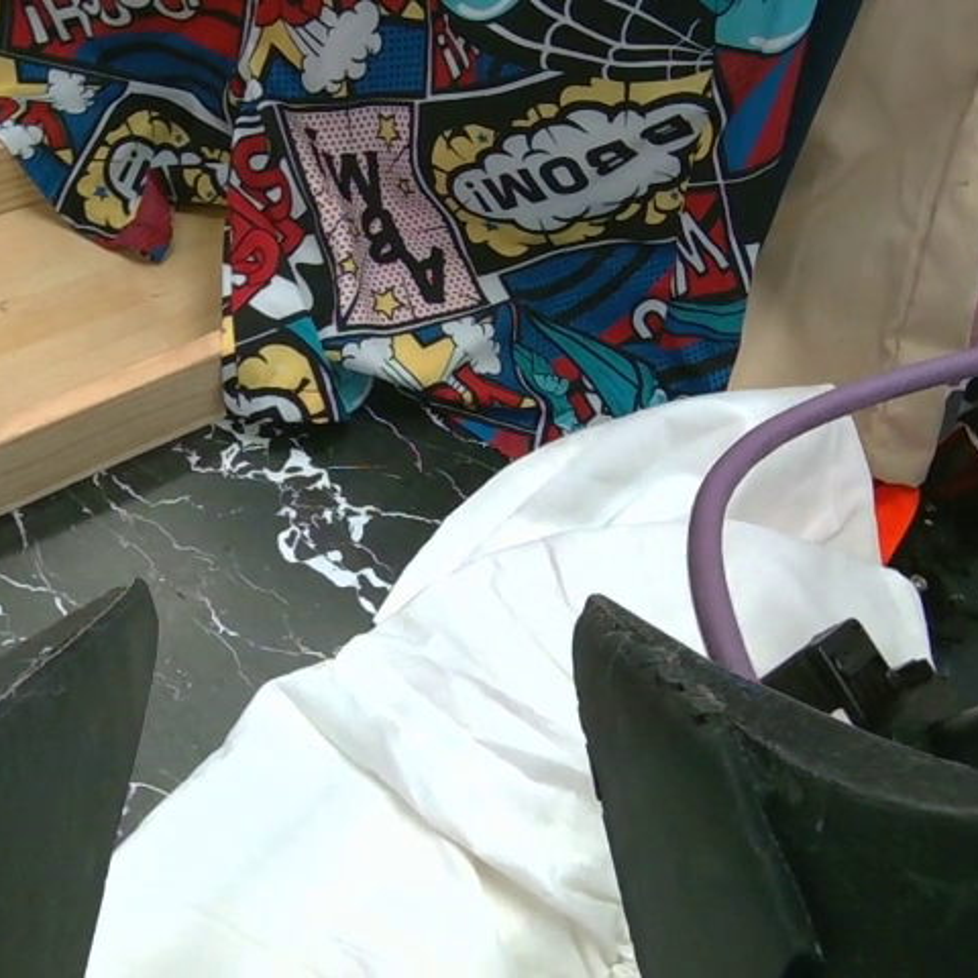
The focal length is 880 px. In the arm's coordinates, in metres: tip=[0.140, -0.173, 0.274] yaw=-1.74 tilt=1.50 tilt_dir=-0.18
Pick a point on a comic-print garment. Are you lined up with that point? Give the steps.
Comic-print garment: pixel (492, 168)
Where the gripper would land if lowered vertically: (286, 888)
Offset right in the image ~ 0.086 m
Offset up in the image ~ 0.342 m
Image right, in the arm's axes = (cos(yaw), sin(yaw)) = (cos(-1.74), sin(-1.74)) = (-0.168, -0.986)
Image up, in the arm's axes = (-sin(yaw), cos(yaw)) = (0.986, -0.168)
Move = offset right * image right + offset up * image up = 0.086 * (-0.168, -0.986) + 0.342 * (0.986, -0.168) = (0.323, -0.142) m
Target = tip + move = (0.140, -0.173) + (0.323, -0.142) = (0.463, -0.315) m
Distance to move = sqrt(0.323**2 + (-0.142)**2) = 0.353 m
Lined up (within 0.02 m)? 0.353 >= 0.02, so no
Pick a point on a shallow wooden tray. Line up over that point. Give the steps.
Shallow wooden tray: pixel (17, 351)
Where the gripper would land if lowered vertically: (286, 888)
Offset right in the image ~ -0.170 m
Offset up in the image ~ 0.295 m
Image right, in the arm's axes = (cos(yaw), sin(yaw)) = (cos(-1.74), sin(-1.74)) = (-0.168, -0.986)
Image up, in the arm's axes = (-sin(yaw), cos(yaw)) = (0.986, -0.168)
Move = offset right * image right + offset up * image up = -0.170 * (-0.168, -0.986) + 0.295 * (0.986, -0.168) = (0.319, 0.118) m
Target = tip + move = (0.140, -0.173) + (0.319, 0.118) = (0.459, -0.055) m
Distance to move = sqrt(0.319**2 + 0.118**2) = 0.340 m
Lined up before moving (within 0.02 m)? 0.340 >= 0.02, so no
